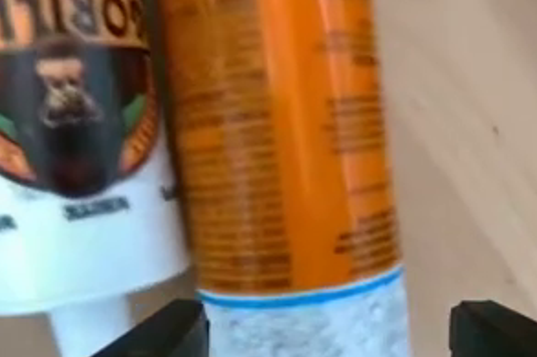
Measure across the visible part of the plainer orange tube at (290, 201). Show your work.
Physical size ≈ 4.2 cm
Opposite edges: (189, 214), (390, 189)
Size in the image = sqrt((390 - 189)^2 + (214 - 189)^2) = 203 px
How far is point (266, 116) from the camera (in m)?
0.11
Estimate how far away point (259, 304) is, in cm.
11.5
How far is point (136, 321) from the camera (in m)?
0.15
